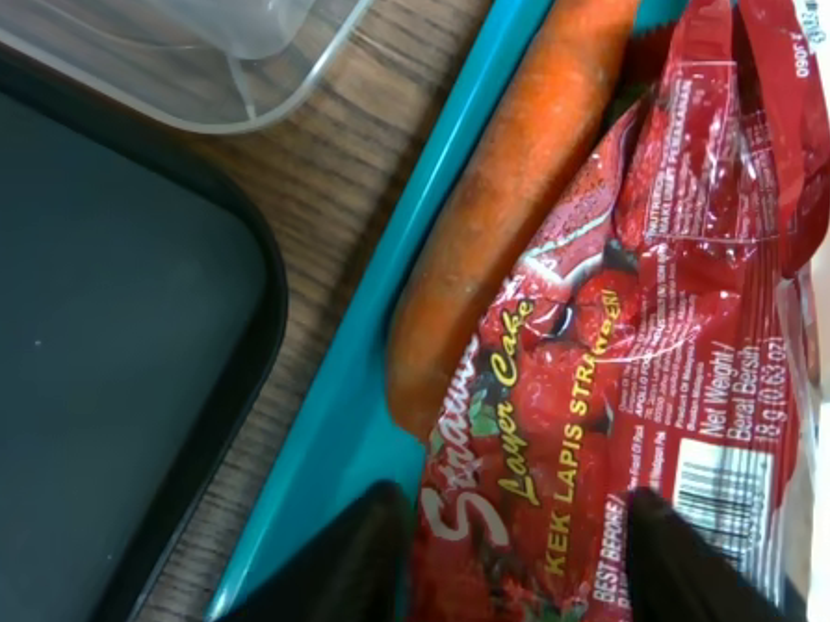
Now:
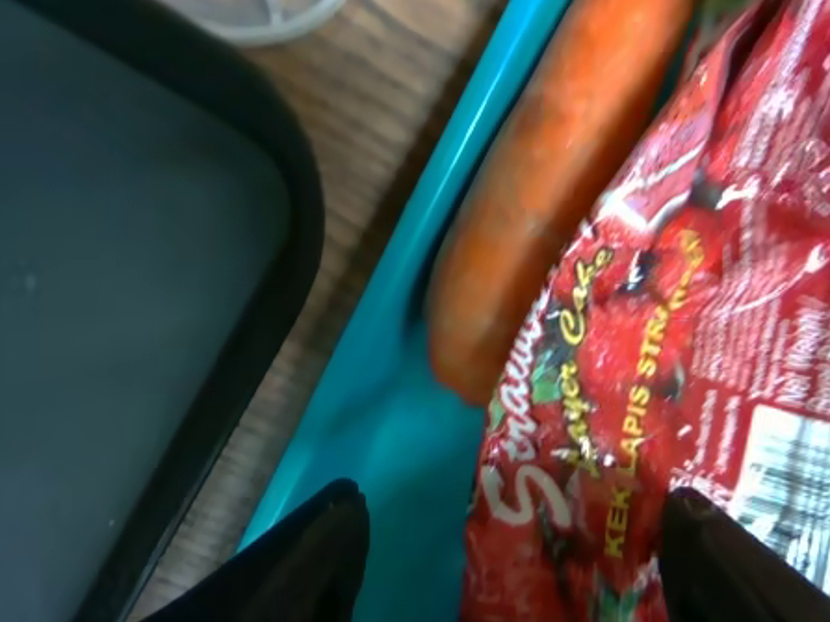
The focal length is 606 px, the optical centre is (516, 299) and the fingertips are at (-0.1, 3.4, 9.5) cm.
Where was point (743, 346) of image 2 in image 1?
[665, 386]
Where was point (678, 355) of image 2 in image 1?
[607, 396]
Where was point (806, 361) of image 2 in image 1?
[722, 397]
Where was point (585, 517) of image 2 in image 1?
[523, 538]
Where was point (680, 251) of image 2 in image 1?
[600, 304]
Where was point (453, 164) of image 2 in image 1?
[406, 232]
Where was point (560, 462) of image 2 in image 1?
[501, 490]
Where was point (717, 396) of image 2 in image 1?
[645, 431]
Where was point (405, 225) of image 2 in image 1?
[368, 282]
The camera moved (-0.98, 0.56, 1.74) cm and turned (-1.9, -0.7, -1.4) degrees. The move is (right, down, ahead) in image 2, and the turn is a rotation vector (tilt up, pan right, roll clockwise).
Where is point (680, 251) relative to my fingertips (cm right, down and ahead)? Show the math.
In image 1: (600, 304)
Lens distortion: small
With the camera's turn undone = (600, 304) rotated by (1.9, 0.7, 1.4) degrees = (608, 286)
Disparity in x = 608 - 680 = -72 px
Pixels from centre = 608 - 516 = 92 px
Depth = (focal length * move right - pixels from centre * move ahead) / disparity = (606 * (-0.98) - 92 * 1.74) / (-72) = (-593.88 - 160.08) / (-72) = -753.96 / (-72) = 10.5 cm
Right of the camera = (x - centre x) * depth / focal length = (680 - 516) * 10.5 / 606 = 2.8 cm
Down from the camera = (y - centre y) * depth / focal length = (251 - 299) * 10.5 / 606 = -0.8 cm
From the fingertips = (right, down, depth) - fingertips = (2.8, -0.8, 10.5) - (-0.1, 3.4, 9.5) = (2.9, -4.2, 1.0) cm
Would the fingertips close on that exact spot? no
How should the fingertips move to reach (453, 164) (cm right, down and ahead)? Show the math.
In image 1: (406, 232)
Lens distortion: small
With the camera's turn undone = (406, 232) rotated by (1.9, 0.7, 1.4) degrees = (415, 209)
Disparity in y = 209 - 164 = 45 px
Pixels from centre = 209 - 299 = -90 px
Depth = (focal length * move down - pixels from centre * move ahead) / disparity = (606 * 0.56 - (-90) * 1.74) / 45 = (339.36 - (-156.6)) / 45 = 495.96 / 45 = 11.0 cm
Right of the camera = (x - centre x) * depth / focal length = (453 - 516) * 11.0 / 606 = -1.1 cm
Down from the camera = (y - centre y) * depth / focal length = (164 - 299) * 11.0 / 606 = -2.5 cm
From the fingertips = (right, down, depth) - fingertips = (-1.1, -2.5, 11.0) - (-0.1, 3.4, 9.5) = (-1.0, -5.9, 1.5) cm
Would the fingertips close on that exact spot? no
